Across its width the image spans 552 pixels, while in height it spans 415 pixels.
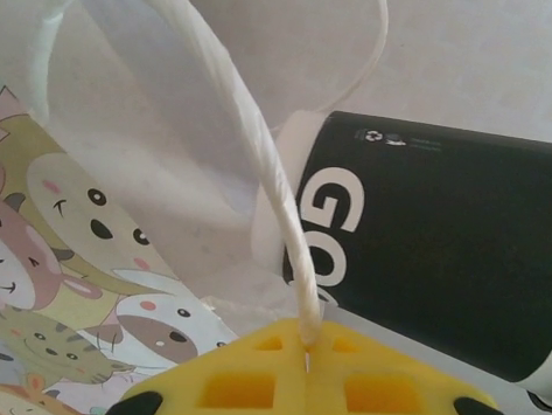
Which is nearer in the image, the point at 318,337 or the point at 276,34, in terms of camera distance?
the point at 318,337

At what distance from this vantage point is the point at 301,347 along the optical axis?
0.08 meters

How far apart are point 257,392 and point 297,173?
8.0cm

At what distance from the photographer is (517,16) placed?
1.643ft

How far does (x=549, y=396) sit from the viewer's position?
0.13 metres

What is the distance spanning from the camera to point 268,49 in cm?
65.2

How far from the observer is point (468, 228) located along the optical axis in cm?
12.0

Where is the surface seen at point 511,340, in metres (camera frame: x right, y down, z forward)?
(0.064, 0.036, 0.120)

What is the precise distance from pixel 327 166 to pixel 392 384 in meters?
0.08

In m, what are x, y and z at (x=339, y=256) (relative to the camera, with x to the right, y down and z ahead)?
(0.019, 0.015, 0.136)

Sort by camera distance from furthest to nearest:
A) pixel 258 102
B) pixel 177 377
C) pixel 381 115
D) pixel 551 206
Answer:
pixel 258 102 → pixel 381 115 → pixel 551 206 → pixel 177 377

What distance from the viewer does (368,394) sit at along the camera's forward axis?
2.79 inches

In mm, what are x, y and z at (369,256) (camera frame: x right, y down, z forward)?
(27, 14, 132)

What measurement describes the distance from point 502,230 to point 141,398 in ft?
0.32

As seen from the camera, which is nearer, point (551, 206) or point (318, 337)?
point (318, 337)

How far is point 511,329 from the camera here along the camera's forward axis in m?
0.12

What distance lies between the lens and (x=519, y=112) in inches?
20.66

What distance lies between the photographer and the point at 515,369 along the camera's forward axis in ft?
0.41

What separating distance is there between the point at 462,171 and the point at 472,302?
0.04m

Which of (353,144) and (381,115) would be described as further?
(381,115)

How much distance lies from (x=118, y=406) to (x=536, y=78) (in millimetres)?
578

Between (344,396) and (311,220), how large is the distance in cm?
7.5

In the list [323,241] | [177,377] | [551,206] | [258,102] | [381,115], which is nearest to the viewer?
[177,377]
